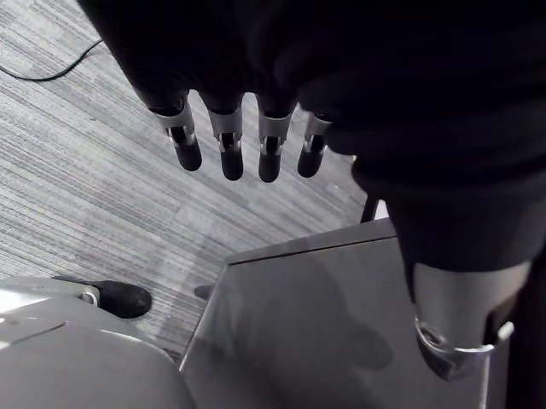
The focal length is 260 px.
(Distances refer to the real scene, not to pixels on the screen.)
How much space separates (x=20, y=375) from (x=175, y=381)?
0.059 metres

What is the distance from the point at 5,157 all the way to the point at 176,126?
1.896ft

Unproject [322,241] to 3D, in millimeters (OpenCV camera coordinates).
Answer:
(37, 27, 231)

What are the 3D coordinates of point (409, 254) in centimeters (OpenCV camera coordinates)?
(3.4, 1.1, 6.9)

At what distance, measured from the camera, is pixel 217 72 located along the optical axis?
7.8 cm

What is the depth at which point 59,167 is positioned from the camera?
0.510 metres

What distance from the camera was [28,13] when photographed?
519 mm

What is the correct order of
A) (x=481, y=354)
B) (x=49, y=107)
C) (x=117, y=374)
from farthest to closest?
(x=49, y=107)
(x=117, y=374)
(x=481, y=354)

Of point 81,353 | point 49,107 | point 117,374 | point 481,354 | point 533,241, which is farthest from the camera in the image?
point 49,107

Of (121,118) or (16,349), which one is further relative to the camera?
(121,118)

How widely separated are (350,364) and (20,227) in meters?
0.614

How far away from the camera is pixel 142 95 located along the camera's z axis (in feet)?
0.311

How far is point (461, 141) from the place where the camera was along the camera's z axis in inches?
1.79

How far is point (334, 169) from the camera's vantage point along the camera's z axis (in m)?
0.856

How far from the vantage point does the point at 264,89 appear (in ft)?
0.288

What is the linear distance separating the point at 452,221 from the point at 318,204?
0.752 meters

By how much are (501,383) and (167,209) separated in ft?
1.990

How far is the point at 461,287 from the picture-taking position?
0.208ft

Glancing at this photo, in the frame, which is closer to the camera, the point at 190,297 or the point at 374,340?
the point at 374,340

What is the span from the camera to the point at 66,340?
135mm

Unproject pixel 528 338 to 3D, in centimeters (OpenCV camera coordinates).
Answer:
(8.6, 4.4, 8.8)

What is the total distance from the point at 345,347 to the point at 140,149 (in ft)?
1.964

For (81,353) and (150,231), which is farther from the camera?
(150,231)
